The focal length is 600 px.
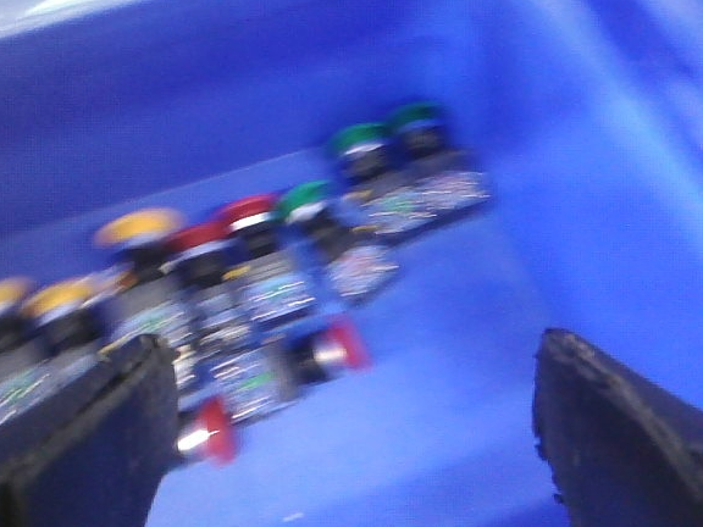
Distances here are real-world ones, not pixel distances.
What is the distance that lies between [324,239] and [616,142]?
0.17 metres

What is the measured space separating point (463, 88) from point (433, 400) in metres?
0.19

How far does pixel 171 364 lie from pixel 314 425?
0.820ft

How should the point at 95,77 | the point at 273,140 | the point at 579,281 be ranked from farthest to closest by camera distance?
1. the point at 273,140
2. the point at 579,281
3. the point at 95,77

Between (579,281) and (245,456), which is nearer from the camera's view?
(579,281)

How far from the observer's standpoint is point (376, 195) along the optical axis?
366mm

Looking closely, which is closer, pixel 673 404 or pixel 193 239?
pixel 673 404

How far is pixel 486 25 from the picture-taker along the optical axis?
0.993ft

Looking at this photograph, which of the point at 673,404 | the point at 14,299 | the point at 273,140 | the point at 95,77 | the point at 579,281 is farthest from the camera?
the point at 273,140

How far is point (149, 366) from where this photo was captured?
10.0 centimetres

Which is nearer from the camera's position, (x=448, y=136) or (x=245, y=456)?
(x=245, y=456)

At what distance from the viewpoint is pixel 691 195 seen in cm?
21.6

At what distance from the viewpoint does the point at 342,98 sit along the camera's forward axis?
36.9 cm

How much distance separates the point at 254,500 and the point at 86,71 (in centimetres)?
23.7

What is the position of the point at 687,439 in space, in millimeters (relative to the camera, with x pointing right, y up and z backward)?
(39, -21, -72)

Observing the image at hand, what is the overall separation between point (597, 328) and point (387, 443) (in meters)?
0.13

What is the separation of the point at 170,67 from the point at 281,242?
0.12m

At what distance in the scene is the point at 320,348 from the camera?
1.096ft

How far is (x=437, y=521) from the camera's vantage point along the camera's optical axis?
1.084 ft

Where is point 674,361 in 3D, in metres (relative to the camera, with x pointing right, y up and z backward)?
(0.139, -0.042, -0.262)

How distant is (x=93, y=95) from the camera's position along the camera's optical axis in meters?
0.29

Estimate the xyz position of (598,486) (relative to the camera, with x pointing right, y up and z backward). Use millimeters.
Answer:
(36, -32, -90)

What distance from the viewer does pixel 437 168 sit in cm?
37.2
